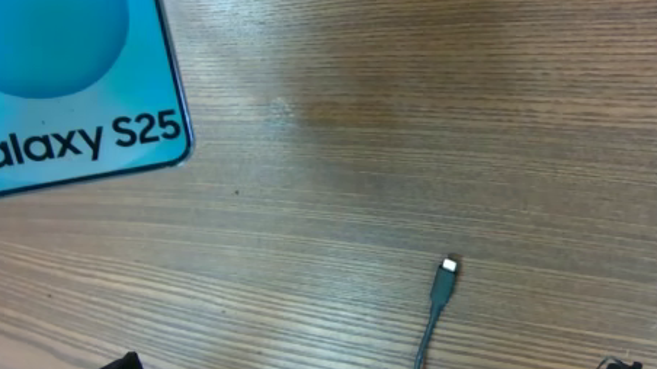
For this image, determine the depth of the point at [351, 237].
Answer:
The camera sees the point at [351, 237] at a depth of 12.2 inches.
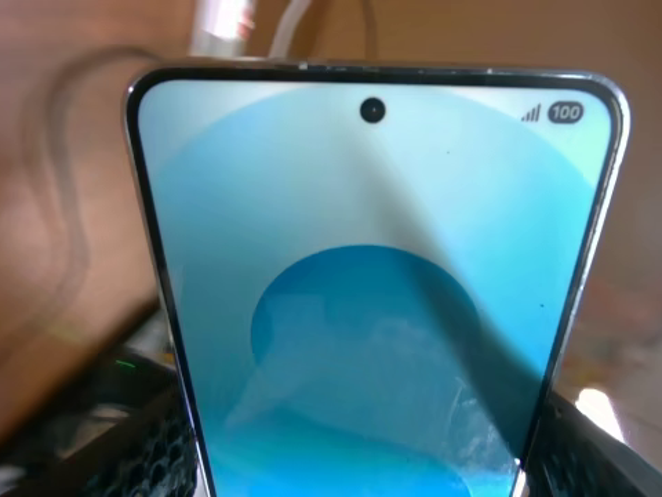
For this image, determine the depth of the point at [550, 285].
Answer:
The camera sees the point at [550, 285] at a depth of 2.8 inches.
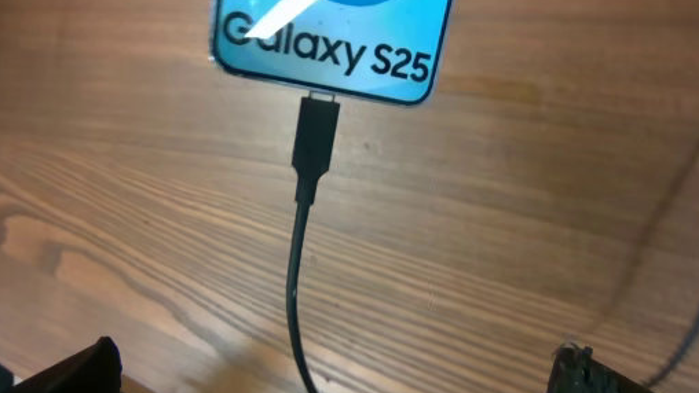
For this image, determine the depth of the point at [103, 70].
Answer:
The camera sees the point at [103, 70] at a depth of 19.7 inches.
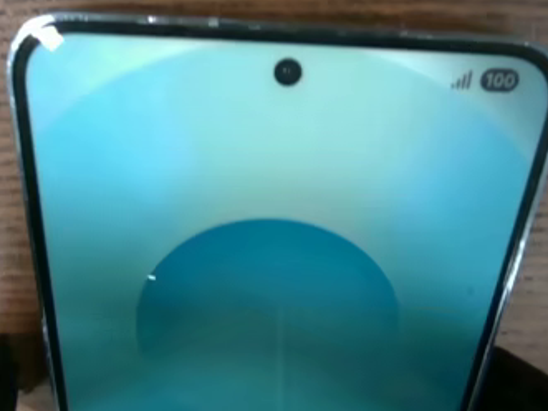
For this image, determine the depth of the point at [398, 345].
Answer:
The camera sees the point at [398, 345] at a depth of 3.4 inches.
